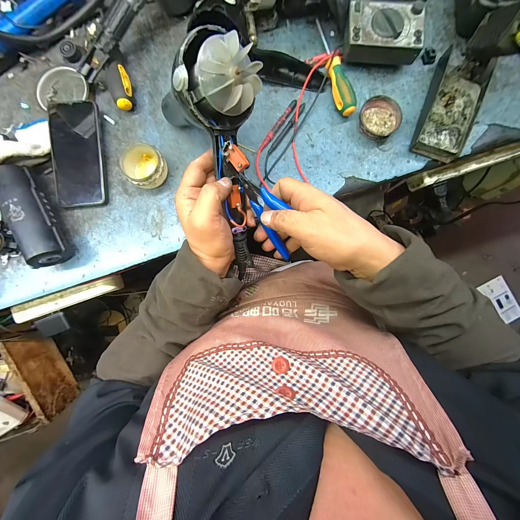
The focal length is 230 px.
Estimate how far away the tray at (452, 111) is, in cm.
34.7
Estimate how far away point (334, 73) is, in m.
0.345
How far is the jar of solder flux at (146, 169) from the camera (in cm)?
35.3
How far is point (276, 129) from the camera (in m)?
0.361
